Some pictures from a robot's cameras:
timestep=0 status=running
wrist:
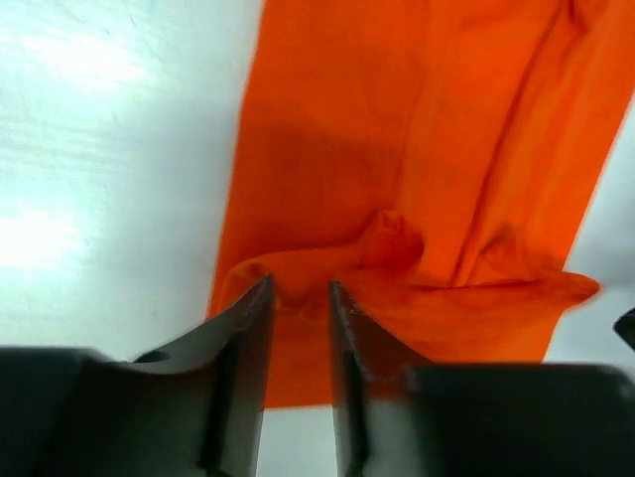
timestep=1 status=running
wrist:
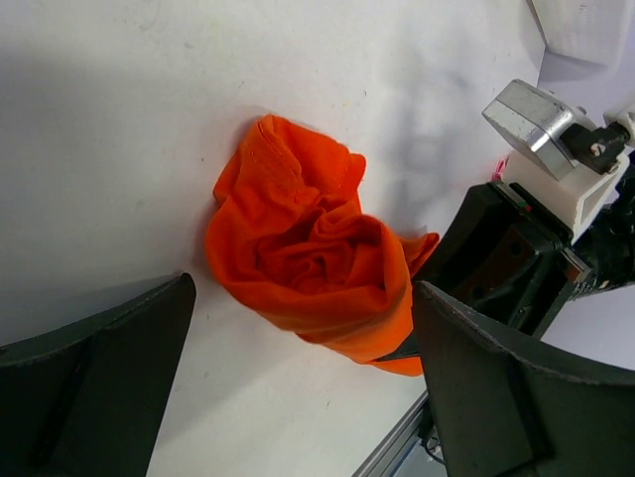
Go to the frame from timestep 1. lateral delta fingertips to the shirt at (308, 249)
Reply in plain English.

Measured sideways from the fingers, the position of the shirt at (308, 249) is 0.3cm right.

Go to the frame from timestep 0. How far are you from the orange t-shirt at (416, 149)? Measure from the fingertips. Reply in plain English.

Distance from the claw tips to the orange t-shirt at (416, 149) is estimated at 11.4cm.

